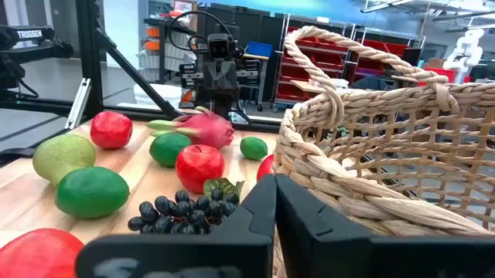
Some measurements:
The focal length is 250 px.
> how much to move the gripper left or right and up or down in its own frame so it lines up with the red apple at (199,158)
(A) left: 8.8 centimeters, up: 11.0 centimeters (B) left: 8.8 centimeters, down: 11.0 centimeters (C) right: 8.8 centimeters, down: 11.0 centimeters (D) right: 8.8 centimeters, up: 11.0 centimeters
(B) left: 8.8 centimeters, down: 11.0 centimeters
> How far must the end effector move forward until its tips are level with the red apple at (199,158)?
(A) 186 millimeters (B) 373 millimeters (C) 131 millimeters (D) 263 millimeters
(D) 263 millimeters
